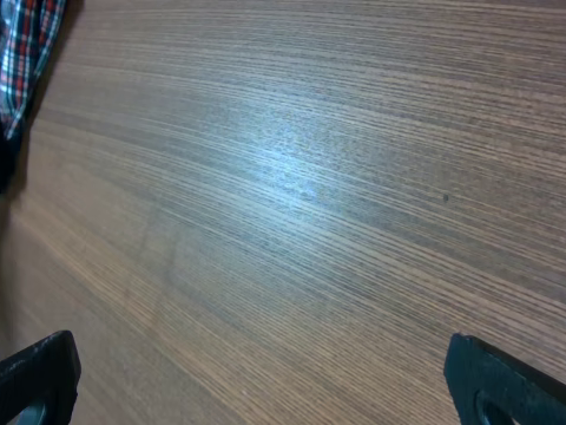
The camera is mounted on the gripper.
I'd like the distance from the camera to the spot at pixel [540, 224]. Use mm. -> 185mm
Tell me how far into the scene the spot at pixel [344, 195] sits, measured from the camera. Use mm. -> 237mm
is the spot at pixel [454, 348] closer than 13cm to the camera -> Yes
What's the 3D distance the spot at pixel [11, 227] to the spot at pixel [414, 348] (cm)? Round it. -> 46cm
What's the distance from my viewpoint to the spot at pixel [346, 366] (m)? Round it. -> 0.23m
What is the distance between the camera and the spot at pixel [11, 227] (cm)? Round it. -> 44cm
